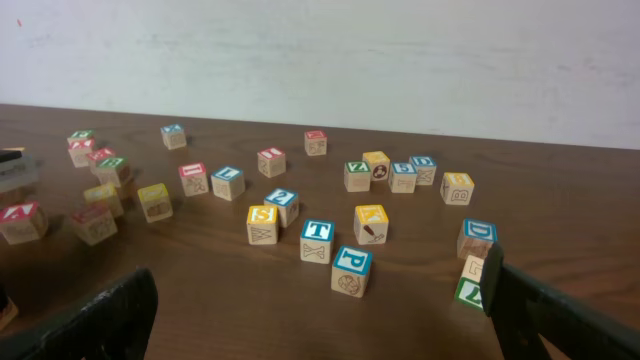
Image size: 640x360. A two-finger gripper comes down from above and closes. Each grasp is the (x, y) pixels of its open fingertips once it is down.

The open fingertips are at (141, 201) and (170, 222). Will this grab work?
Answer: Yes

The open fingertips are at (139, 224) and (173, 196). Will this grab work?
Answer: Yes

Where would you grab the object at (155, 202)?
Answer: [[135, 217], [179, 202]]

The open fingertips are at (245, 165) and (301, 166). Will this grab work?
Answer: Yes

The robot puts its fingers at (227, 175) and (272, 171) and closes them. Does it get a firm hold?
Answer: No

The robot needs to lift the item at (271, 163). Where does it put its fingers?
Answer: [[251, 171], [293, 167]]

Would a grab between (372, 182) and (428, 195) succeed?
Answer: No

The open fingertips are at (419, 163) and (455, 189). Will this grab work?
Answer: No

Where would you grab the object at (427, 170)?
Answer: [[380, 182], [421, 187]]

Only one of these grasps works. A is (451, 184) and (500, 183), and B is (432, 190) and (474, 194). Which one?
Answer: B

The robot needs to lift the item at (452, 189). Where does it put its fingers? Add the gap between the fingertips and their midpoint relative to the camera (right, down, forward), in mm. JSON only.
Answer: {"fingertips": [[434, 194], [474, 195]], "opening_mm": 52, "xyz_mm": [178, 21, 420]}

